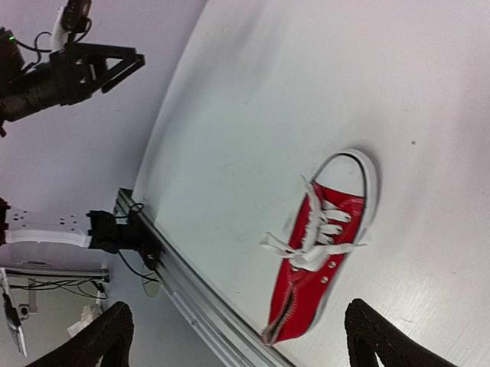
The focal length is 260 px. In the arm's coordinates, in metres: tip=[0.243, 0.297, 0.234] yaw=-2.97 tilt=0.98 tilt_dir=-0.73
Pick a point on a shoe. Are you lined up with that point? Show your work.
Shoe: at (338, 209)
Where the gripper would land, going straight down: (382, 264)
Error right in the image: about -0.040 m
Error up in the image: about 0.067 m
Image right, in the arm's axes = (cos(yaw), sin(yaw)) = (cos(-2.97), sin(-2.97)) = (-0.985, -0.171)
Image up, in the arm's axes = (-sin(yaw), cos(yaw)) = (0.171, -0.985)
Move = error right * image right + error up * image up = -0.040 * (-0.985, -0.171) + 0.067 * (0.171, -0.985) = (0.051, -0.059) m
Target = tip + move = (0.243, 0.297) + (0.051, -0.059) = (0.294, 0.238) m
Length of the move = sqrt(0.051^2 + (-0.059)^2) = 0.078 m
Lined up (within 0.02 m)? 0.078 >= 0.02, so no
